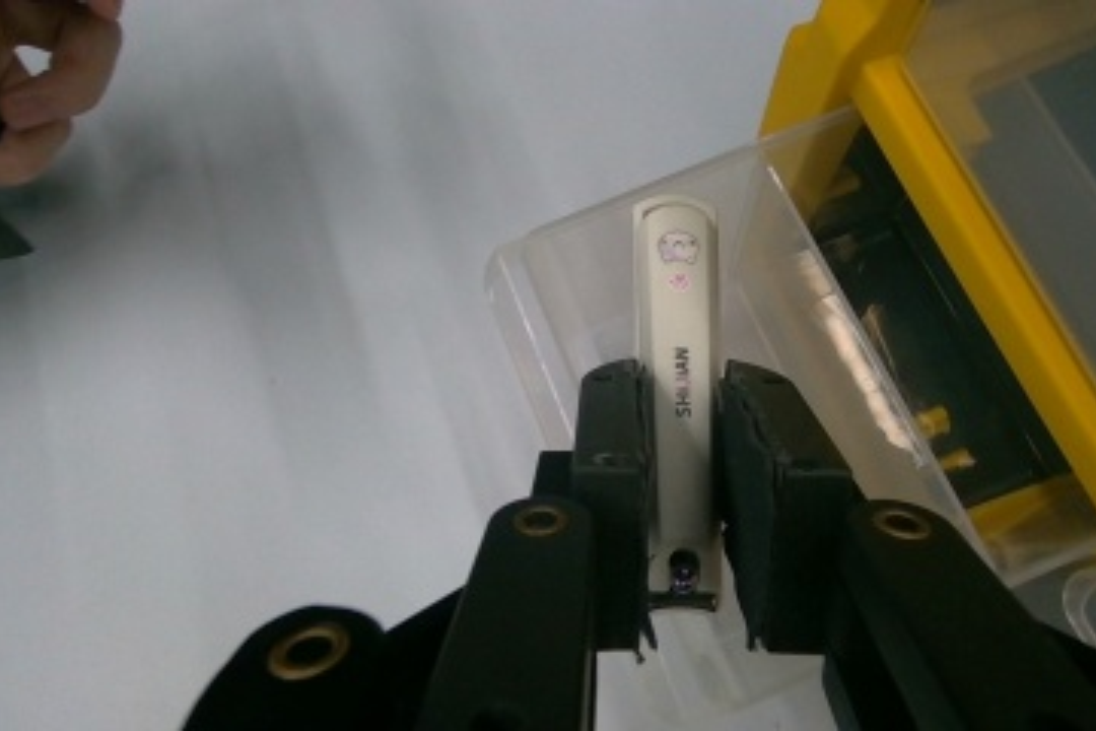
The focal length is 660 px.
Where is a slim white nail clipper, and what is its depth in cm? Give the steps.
Position in the image: (674, 220)
Edge pixels: (675, 196), (679, 604)
Size in pixels = √((679 - 675)² + (604 - 196)²) = 408 px
True size ≈ 5.7 cm
Distance from the camera = focal length × true size / size in pixels = 660 × 5.7 / 408 = 9.2 cm
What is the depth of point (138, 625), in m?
0.239
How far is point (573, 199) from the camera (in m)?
0.284
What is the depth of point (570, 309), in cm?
16.8
